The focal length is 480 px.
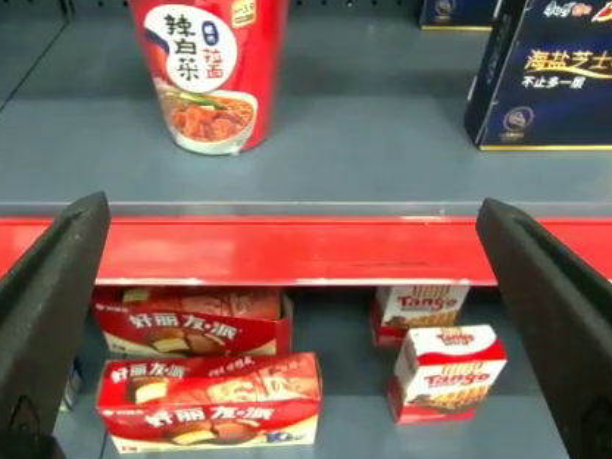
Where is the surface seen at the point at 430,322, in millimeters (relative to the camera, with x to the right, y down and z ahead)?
(173, 132, 697)

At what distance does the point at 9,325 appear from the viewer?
0.077 meters

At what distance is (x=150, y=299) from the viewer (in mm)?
595

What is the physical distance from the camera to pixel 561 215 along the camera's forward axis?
0.993 ft

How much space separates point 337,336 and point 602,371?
0.638 m

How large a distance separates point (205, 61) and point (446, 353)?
44.1 cm

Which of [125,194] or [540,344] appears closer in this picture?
[540,344]

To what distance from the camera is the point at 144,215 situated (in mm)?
281

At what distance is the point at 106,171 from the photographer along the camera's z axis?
11.69 inches

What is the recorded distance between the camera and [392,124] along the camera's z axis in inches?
14.19

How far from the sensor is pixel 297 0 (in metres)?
0.503

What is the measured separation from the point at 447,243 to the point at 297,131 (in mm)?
129

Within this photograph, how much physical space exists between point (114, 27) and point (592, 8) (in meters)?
0.399

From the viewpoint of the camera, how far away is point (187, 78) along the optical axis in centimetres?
28.5

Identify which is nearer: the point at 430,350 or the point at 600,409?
the point at 600,409

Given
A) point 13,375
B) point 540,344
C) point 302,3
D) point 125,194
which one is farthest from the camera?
point 302,3

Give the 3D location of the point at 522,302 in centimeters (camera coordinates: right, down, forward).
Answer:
(4.6, 1.6, 10.7)

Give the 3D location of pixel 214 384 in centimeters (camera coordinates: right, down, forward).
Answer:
(-10.6, 17.7, 54.2)

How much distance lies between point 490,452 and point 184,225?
0.535m

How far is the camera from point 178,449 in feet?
1.927

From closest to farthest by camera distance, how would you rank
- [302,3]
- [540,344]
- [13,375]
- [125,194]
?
[13,375], [540,344], [125,194], [302,3]

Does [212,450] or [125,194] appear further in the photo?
[212,450]

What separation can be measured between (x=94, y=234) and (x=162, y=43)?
0.655ft
